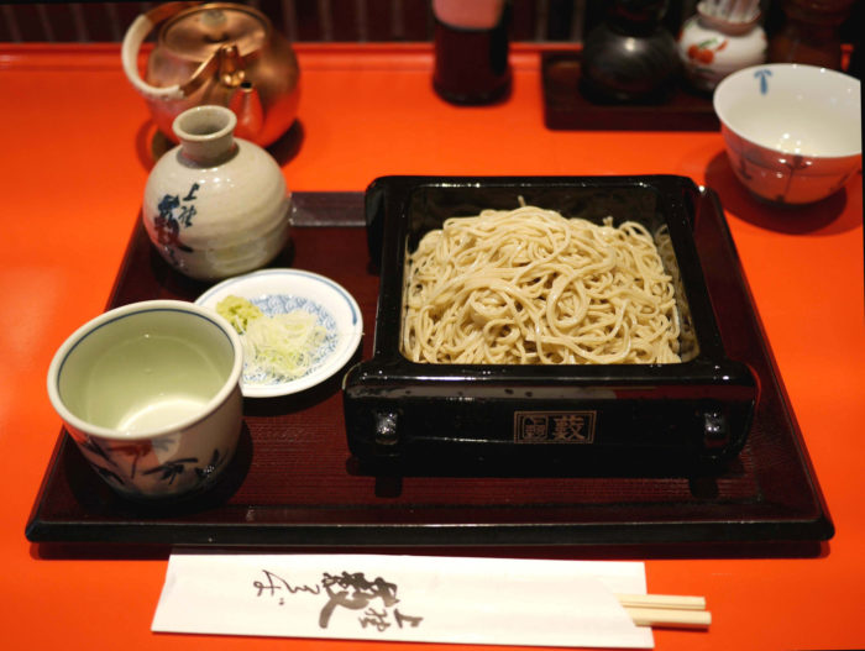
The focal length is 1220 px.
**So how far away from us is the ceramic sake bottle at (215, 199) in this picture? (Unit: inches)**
24.4

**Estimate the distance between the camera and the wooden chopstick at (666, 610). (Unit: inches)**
20.4

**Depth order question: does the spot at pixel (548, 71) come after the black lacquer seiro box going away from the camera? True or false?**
True

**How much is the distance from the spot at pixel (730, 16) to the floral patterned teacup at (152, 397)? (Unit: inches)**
17.3

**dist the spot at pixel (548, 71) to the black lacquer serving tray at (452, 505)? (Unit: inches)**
15.6

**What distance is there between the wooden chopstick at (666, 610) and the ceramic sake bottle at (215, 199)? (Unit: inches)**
11.7

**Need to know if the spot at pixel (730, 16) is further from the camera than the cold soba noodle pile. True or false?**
True

